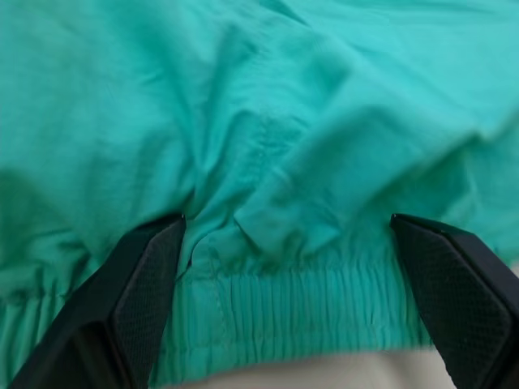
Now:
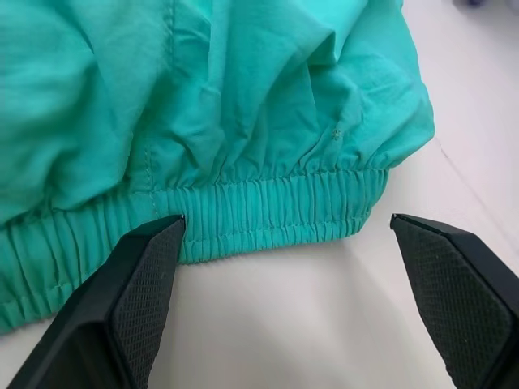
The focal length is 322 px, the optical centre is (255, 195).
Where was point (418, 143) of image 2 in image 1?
out of view
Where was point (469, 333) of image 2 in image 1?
on the gripper
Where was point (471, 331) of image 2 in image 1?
on the gripper
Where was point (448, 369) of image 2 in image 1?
on the gripper
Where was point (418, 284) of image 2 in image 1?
on the gripper
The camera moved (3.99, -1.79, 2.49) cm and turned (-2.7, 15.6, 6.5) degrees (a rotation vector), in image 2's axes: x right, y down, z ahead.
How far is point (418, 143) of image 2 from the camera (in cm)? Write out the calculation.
Match in image 1: out of view, so can't triangulate
Estimated depth ≈ 12.0 cm
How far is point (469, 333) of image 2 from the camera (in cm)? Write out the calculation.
Match in image 1: it moves with the camera, so can't triangulate
Estimated depth ≈ 6.7 cm
